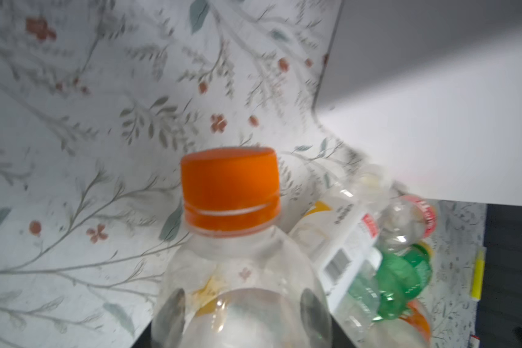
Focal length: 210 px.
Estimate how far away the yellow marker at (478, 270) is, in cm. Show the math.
Physical size ≈ 13.2 cm
Edges: (475, 300), (481, 246)
Size in the image = √((481 − 475)² + (300 − 246)²) = 54 px
Depth = focal length × physical size / size in the image = 210 × 13.2 / 54 = 51.3 cm
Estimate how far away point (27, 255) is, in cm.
12.7
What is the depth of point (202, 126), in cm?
18.3
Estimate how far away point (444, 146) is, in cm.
20.7
